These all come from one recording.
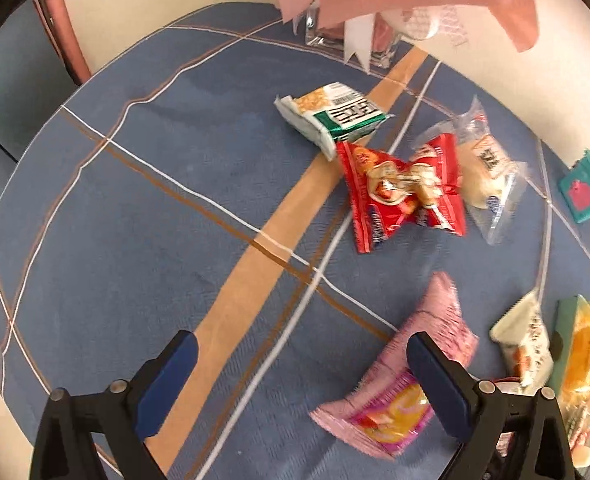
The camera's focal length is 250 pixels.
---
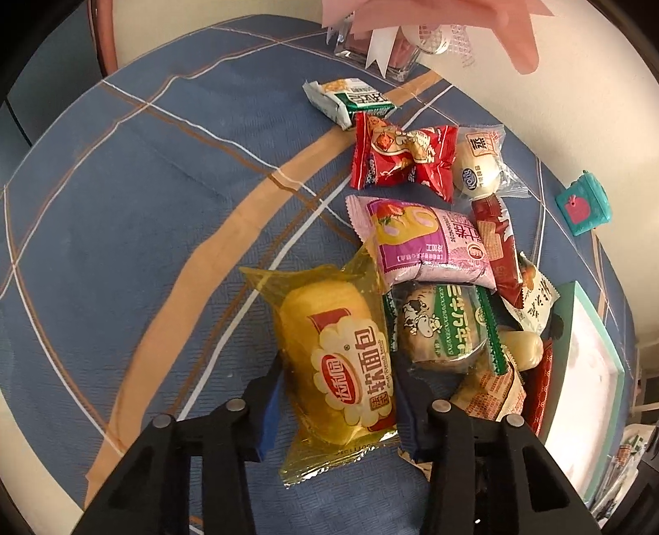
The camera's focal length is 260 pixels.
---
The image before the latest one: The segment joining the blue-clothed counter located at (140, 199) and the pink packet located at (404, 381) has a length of 20 cm.
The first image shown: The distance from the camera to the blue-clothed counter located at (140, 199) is 16 cm.
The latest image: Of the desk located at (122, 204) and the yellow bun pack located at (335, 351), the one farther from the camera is the desk.
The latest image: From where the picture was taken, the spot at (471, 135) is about 18 cm away.
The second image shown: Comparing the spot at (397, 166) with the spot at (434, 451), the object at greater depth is the spot at (397, 166).
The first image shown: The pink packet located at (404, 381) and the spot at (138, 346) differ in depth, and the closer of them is the pink packet located at (404, 381).
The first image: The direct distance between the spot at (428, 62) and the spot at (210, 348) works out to 42 cm.
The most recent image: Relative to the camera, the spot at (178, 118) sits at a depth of 18 cm.
